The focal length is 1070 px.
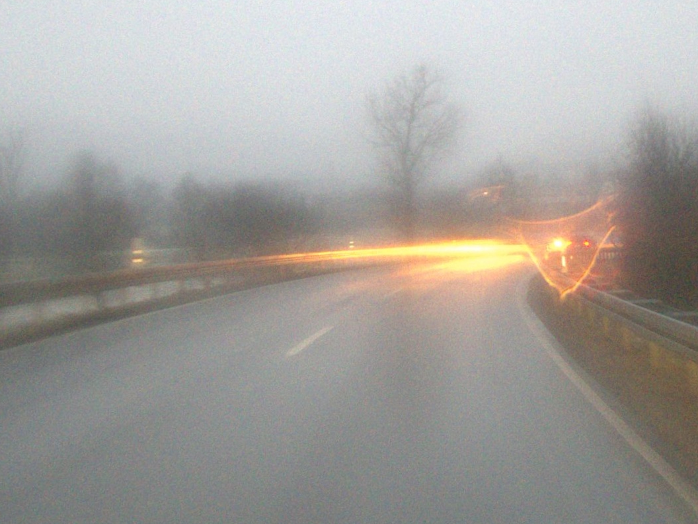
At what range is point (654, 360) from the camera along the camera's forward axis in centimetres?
1332

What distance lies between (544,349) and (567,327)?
3649 millimetres

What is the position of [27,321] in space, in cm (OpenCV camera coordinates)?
(-492, 86, 1672)

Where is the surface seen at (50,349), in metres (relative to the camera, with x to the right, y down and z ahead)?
(-3.88, 1.07, 14.21)

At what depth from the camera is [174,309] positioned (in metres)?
20.3

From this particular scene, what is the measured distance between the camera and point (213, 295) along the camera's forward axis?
26435mm

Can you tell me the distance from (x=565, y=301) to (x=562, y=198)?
1863mm

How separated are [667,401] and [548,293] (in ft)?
33.5

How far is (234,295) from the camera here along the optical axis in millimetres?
24755

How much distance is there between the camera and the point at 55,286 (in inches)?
629

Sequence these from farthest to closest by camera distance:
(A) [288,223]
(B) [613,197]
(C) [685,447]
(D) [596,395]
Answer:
(A) [288,223] → (B) [613,197] → (D) [596,395] → (C) [685,447]

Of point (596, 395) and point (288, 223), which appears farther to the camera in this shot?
point (288, 223)

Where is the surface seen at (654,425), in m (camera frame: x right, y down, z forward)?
(2.51, 1.28, 8.70)

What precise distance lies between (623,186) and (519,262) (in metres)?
13.4

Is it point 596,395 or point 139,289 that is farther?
point 139,289

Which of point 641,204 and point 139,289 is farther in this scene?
point 641,204

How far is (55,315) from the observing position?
1840cm

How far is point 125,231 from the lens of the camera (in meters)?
20.4

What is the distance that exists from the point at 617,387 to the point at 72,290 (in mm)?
8930

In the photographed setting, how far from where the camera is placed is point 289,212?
2462 inches

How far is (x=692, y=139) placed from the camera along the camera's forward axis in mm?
28871

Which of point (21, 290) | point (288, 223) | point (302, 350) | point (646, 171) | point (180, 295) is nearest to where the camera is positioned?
point (302, 350)

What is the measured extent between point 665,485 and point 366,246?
37.6m
